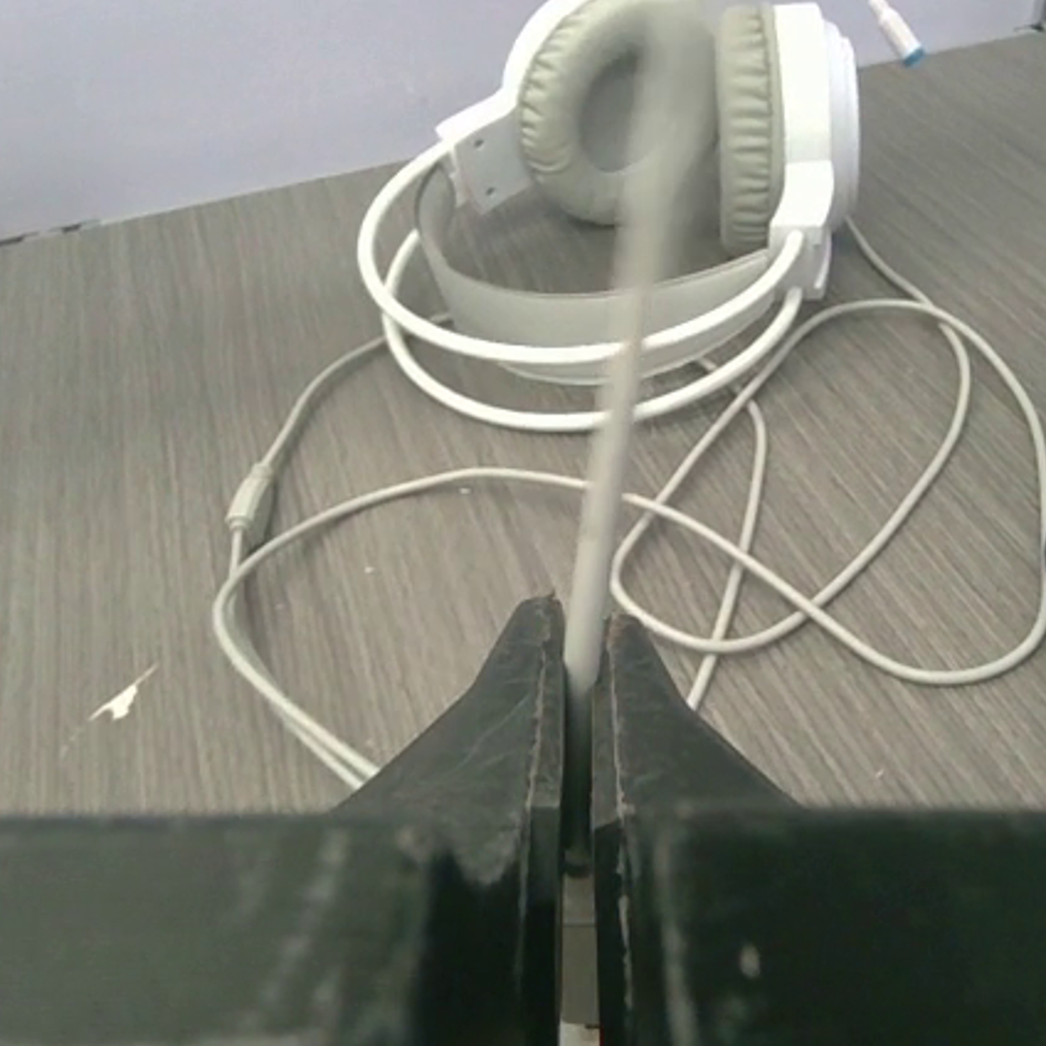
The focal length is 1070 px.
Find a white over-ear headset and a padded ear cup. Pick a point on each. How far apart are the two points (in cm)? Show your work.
White over-ear headset: pixel (531, 141), depth ≈ 45.8 cm
Padded ear cup: pixel (580, 72), depth ≈ 44.0 cm
Gap in the image plane ≈ 3.1 cm
Depth gap = 45.8 - 44.0 = 1.8 cm
Distance = √(gap in the image plane² + depth gap²) = √(3.1² + 1.8²) = 3.6 cm
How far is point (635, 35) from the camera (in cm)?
44.1
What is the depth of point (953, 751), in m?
0.28
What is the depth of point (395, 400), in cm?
41.2
